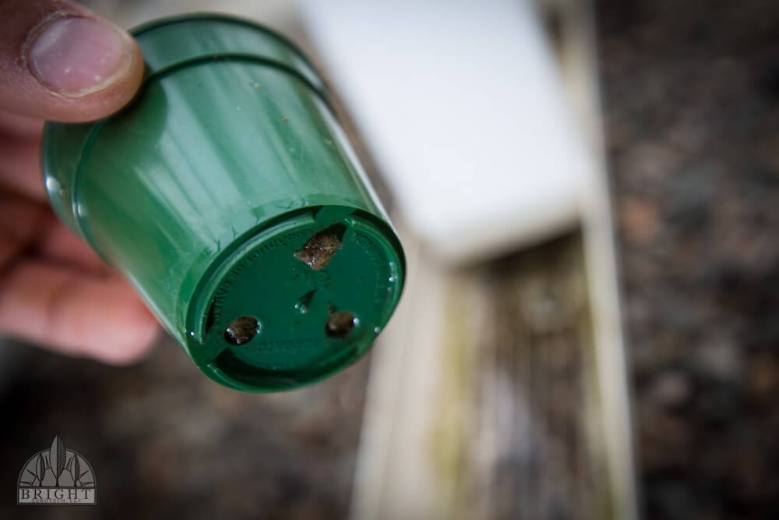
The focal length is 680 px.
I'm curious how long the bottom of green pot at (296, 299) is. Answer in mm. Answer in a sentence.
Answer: I'd put the bottom of green pot at (296, 299) at 42 mm.
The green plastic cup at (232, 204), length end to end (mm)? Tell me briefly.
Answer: Around 69 mm, longest side.
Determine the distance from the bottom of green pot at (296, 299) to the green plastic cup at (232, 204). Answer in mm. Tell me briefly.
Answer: Roughly 22 mm in a straight line.
